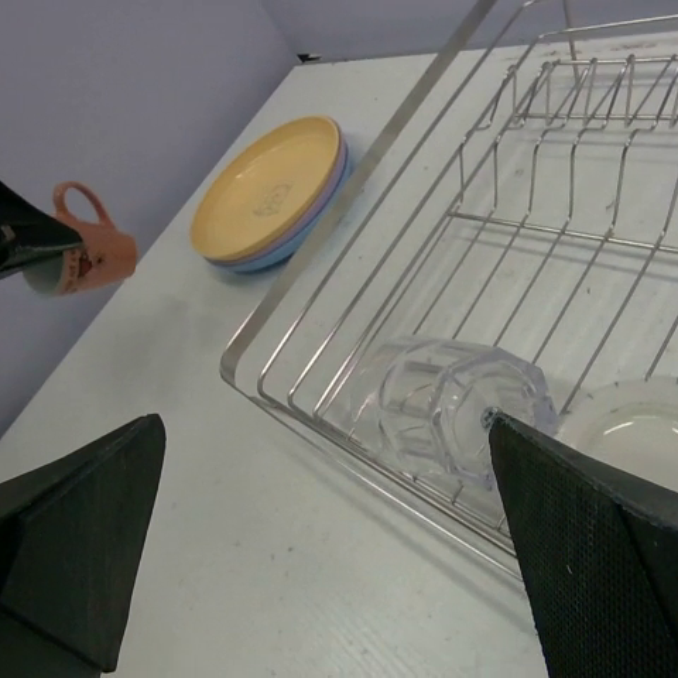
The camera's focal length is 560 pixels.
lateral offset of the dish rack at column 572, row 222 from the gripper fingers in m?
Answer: My estimate is 0.180m right.
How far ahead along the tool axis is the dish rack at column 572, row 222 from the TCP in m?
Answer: 0.248m from the fingertips.
